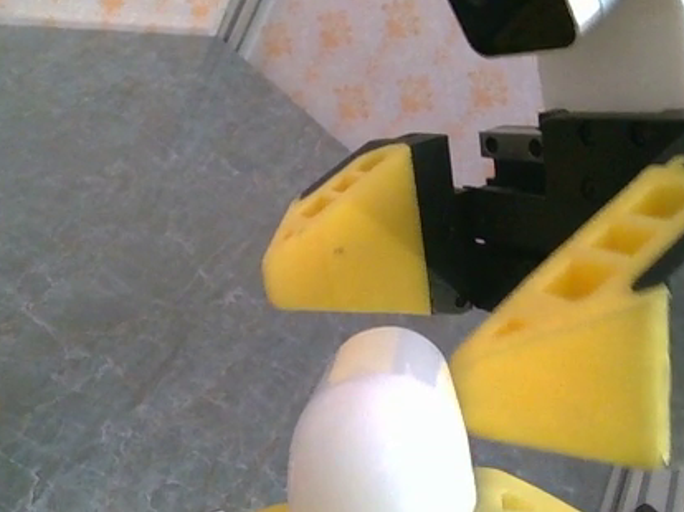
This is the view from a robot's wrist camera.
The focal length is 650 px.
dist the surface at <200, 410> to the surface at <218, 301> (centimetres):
10.8
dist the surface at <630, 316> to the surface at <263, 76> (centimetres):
82.2
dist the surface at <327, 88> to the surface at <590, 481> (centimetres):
58.6
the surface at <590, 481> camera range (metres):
0.570
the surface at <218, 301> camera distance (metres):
0.501
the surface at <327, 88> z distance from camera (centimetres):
88.6
